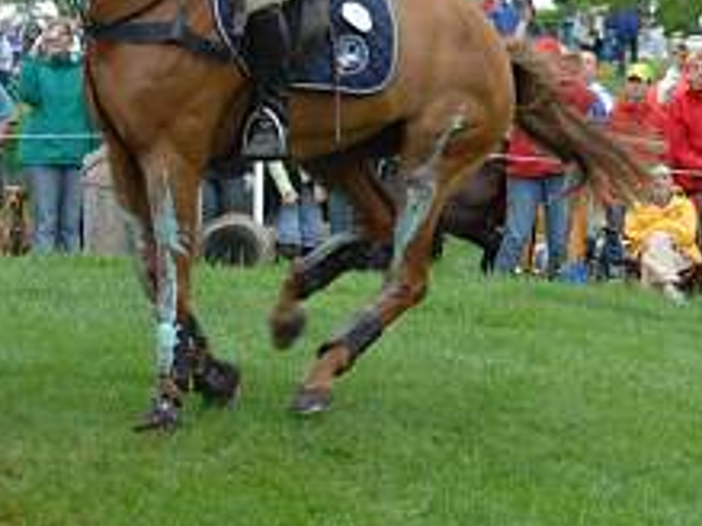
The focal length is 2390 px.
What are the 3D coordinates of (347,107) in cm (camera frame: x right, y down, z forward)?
(-2, -75, 1152)

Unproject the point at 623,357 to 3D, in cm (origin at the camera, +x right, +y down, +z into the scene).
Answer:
(162, 56, 1424)

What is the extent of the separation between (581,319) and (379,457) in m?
5.18

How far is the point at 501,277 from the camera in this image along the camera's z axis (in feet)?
59.6

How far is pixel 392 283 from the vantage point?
39.0 feet

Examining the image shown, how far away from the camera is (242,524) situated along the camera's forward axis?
978 cm

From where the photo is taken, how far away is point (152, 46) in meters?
10.8

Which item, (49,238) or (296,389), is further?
(49,238)

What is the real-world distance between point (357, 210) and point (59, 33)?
23.9ft

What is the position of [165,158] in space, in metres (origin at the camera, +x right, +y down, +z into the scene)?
(-0.85, -0.48, 10.90)

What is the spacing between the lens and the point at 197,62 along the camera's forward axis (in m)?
10.9

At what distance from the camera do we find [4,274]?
15.9 meters

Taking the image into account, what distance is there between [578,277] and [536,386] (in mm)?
6605

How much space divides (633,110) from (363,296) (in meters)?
4.33

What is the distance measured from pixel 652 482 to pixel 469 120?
2.17 meters

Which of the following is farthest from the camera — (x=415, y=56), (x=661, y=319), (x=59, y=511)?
(x=661, y=319)

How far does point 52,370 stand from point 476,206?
7.83 meters

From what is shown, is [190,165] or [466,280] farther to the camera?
[466,280]

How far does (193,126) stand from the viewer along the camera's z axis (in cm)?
1093

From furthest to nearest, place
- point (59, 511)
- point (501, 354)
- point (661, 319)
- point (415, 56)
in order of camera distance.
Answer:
1. point (661, 319)
2. point (501, 354)
3. point (415, 56)
4. point (59, 511)

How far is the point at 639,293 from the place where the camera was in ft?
61.4

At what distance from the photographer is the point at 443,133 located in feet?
39.3
